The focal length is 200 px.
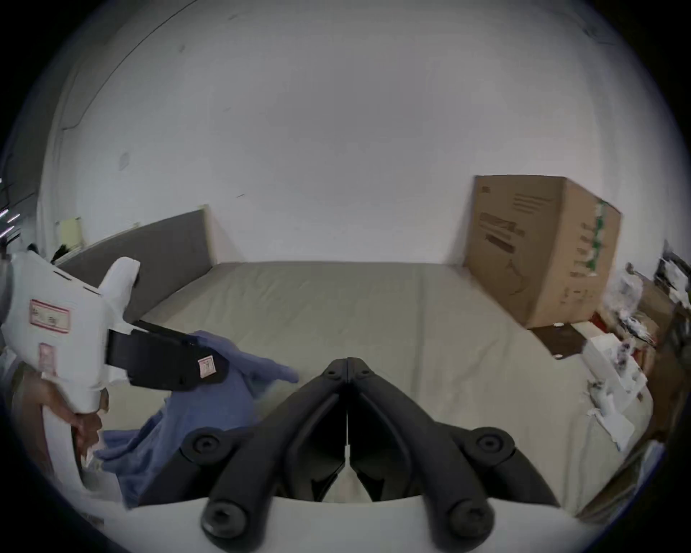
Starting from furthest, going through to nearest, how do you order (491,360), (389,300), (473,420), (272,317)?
(389,300), (272,317), (491,360), (473,420)

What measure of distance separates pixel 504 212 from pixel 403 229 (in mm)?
496

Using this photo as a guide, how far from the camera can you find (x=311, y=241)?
1.061 m

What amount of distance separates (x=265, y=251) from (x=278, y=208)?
10.12 inches

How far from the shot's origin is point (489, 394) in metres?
0.318

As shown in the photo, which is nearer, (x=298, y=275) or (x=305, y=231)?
(x=298, y=275)

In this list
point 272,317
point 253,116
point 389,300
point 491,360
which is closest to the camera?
point 491,360

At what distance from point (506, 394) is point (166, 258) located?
132.2cm

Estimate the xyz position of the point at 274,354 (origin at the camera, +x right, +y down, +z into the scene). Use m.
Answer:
(-0.178, 0.194, 0.471)

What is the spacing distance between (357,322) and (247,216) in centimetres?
87.3

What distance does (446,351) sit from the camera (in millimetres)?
456

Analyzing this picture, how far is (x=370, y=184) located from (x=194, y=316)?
943 mm

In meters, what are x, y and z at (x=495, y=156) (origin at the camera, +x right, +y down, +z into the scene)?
(0.783, -0.632, 0.757)

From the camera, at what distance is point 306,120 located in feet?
2.645

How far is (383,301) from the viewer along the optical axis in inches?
27.38

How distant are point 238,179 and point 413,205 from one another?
0.942 m

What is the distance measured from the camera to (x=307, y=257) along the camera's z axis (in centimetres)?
109.9

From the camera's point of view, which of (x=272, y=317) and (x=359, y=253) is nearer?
(x=272, y=317)

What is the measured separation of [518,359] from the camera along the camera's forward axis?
1.261 ft

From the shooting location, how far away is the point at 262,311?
2.121 ft

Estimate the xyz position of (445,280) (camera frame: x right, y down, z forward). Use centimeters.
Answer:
(43.9, 1.7, 83.5)

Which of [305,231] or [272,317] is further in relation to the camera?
[305,231]

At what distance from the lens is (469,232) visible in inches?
37.27
